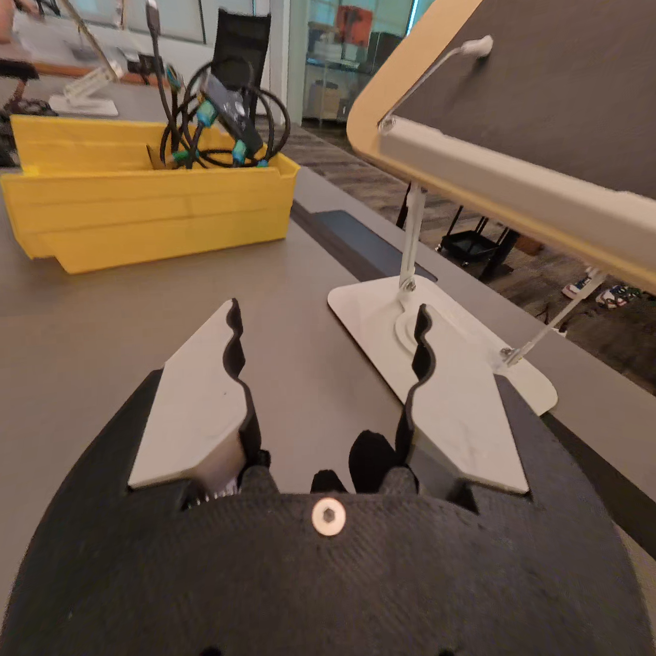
Q1. Does the spot at (216,406) or the spot at (186,44) sit farther from the camera? Format: JSON
A1. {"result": "spot at (186,44)"}

Q2. Does the spot at (380,6) or the spot at (342,380) sit farther from the camera? Format: JSON
A2. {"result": "spot at (380,6)"}

Q3. Does the spot at (460,241) or the spot at (8,76) sit farther from the camera? Format: JSON
A3. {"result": "spot at (460,241)"}

Q4. depth from camera for the spot at (211,528)
In centimetres, please. Format: JSON
A4. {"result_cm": 4.8}

